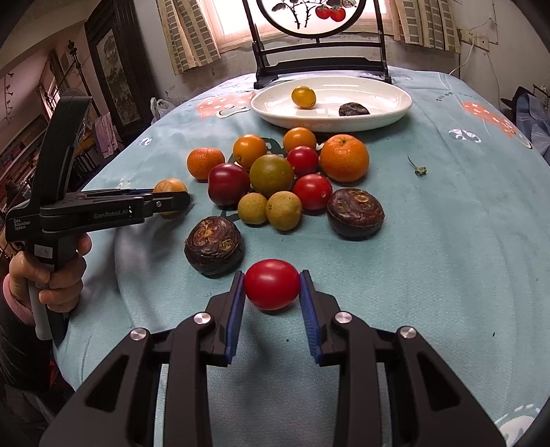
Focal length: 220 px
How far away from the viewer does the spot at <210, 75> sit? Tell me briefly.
The range from the camera to the spot at <210, 75> is 114.9 cm.
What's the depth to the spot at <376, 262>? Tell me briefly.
The spot at <376, 262> appears at a camera distance of 12.9 cm.
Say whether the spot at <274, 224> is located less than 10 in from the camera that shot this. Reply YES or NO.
YES
